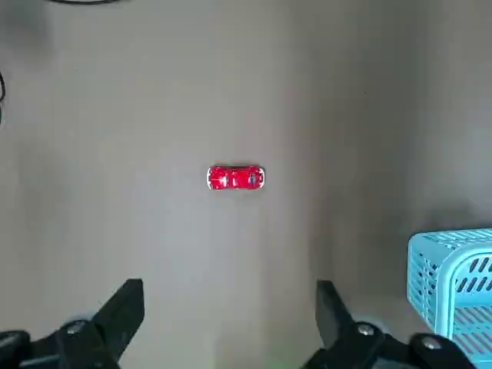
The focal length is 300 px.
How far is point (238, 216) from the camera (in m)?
0.643
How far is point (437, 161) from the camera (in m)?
0.623
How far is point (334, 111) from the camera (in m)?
0.606
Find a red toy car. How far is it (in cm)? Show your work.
Location: (248, 177)
Opposite edges: (207, 177), (264, 177)
Apparent span = 264 - 207 = 57 px
Actual span ≈ 11.8 cm
Distance from the camera = focal length * actual span / apparent span = 300 * 11.8 / 57 = 62.1 cm
